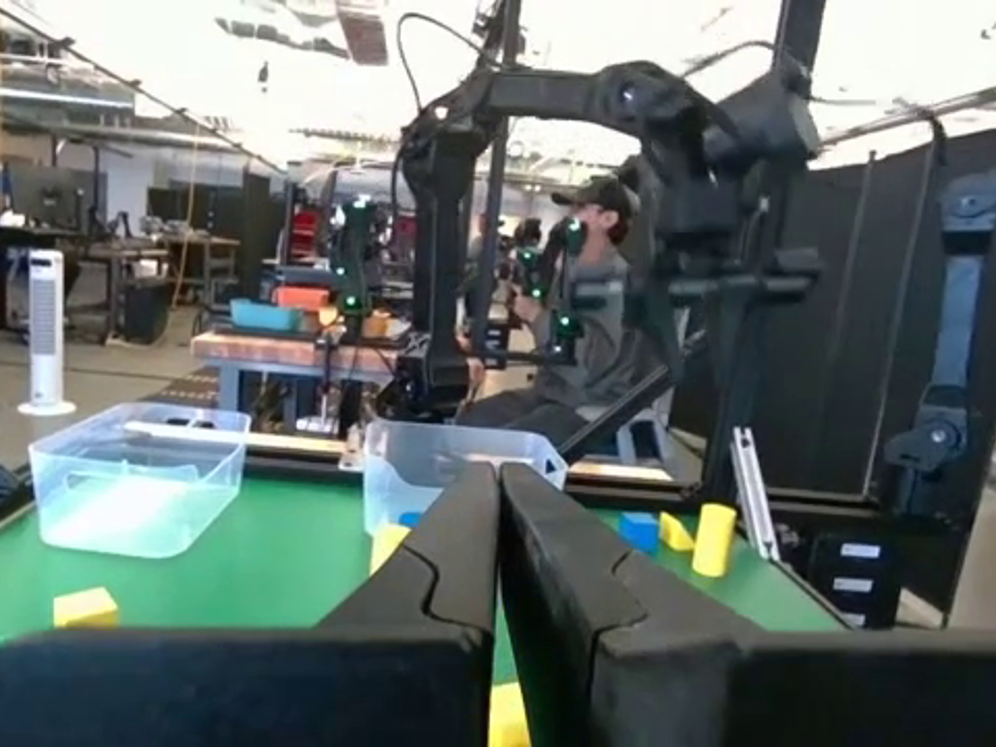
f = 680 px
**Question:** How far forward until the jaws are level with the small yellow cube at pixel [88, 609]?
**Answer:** About 256 mm.

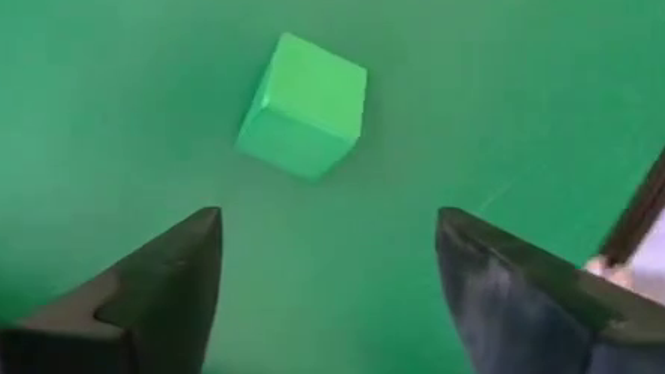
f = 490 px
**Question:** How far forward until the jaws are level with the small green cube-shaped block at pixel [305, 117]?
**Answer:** About 50 mm.

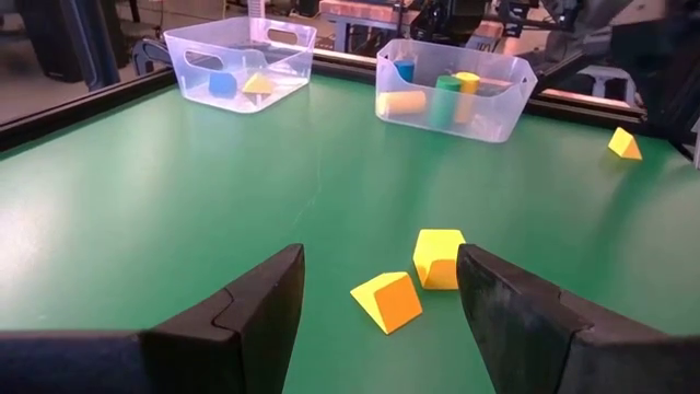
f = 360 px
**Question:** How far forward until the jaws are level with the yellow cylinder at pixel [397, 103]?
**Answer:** About 383 mm.

